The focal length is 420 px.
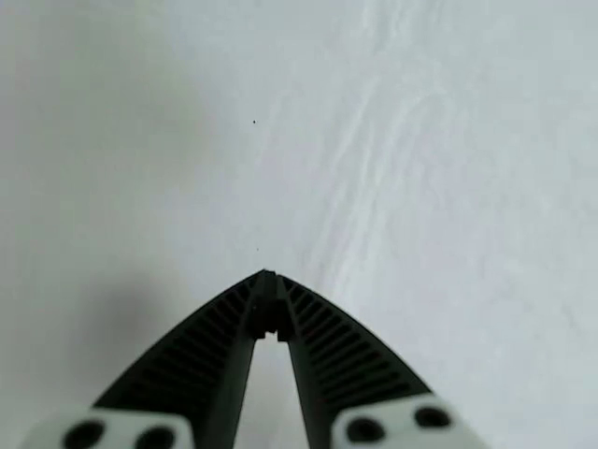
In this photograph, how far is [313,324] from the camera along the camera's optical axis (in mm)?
107

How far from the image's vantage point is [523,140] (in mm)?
194

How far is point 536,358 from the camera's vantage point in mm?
203

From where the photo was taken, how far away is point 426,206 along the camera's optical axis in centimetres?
20.0

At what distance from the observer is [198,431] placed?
2.97 inches

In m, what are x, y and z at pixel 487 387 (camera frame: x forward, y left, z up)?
(0.206, -0.092, -0.079)

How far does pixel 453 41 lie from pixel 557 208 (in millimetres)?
90

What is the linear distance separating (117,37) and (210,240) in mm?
109

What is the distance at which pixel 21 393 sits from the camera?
0.23 meters

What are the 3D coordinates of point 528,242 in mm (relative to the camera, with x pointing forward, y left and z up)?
(198, -107, -8)

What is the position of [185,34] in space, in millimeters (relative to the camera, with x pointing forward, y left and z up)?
(203, 54, 92)

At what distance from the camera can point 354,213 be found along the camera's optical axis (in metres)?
0.20

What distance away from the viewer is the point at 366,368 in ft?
0.30

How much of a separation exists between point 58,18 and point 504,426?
29.8 centimetres

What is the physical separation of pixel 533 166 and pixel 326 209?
0.316 ft

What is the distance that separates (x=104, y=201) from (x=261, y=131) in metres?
0.09

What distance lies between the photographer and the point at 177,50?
0.20m

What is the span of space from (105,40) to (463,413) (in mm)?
254
